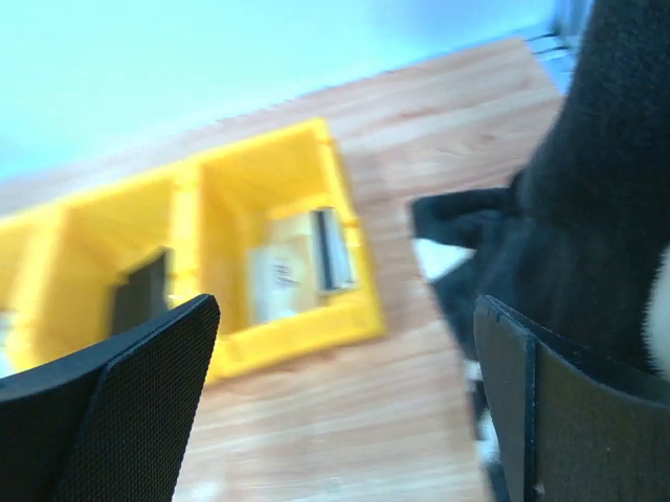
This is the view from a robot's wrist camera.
more remote of the surface at (637, 345) and the surface at (182, 191): the surface at (182, 191)
depth reading for the surface at (437, 339): 317 millimeters
shallower of the surface at (248, 162) and the surface at (391, 337): the surface at (391, 337)
line length the surface at (248, 162) to the surface at (182, 191): 61 millimeters
the surface at (431, 387) camera distance: 299 millimeters
